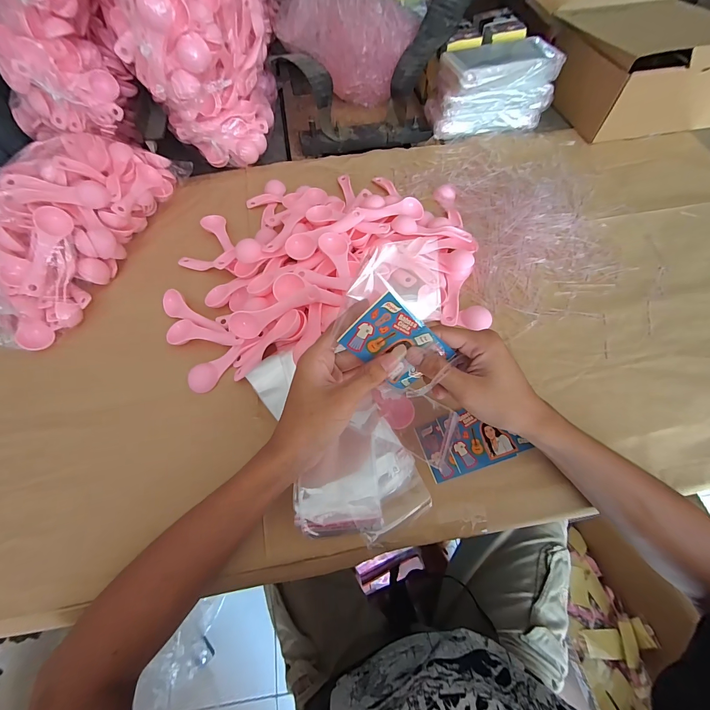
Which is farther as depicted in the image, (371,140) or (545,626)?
(371,140)

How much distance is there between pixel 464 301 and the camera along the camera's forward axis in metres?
0.425

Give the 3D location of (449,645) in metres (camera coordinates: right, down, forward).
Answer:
(0.107, 0.329, 0.364)

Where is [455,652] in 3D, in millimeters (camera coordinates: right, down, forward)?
(109, 324, 350)

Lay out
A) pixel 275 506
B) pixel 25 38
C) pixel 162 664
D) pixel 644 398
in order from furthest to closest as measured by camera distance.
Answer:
pixel 162 664
pixel 25 38
pixel 644 398
pixel 275 506

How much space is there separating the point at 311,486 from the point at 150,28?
1.856ft

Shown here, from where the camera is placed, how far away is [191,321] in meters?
0.410

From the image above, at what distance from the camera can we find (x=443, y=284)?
43.7 cm

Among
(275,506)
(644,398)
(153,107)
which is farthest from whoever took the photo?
(153,107)

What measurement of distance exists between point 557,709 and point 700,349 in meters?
0.399

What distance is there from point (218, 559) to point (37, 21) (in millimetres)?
679

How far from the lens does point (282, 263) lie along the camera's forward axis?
41.2cm

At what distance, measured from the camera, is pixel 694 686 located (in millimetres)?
253

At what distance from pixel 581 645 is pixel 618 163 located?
1.198 metres

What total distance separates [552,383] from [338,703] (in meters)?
0.400

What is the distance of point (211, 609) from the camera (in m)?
0.981

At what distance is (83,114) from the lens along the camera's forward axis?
492 millimetres

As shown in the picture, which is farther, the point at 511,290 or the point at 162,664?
the point at 162,664

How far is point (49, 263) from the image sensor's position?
39.8 cm

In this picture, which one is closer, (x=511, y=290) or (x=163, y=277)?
(x=511, y=290)

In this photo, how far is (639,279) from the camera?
0.428 metres

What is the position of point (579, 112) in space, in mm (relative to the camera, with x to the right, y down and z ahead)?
(405, -436, 580)

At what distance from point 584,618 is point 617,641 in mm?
97
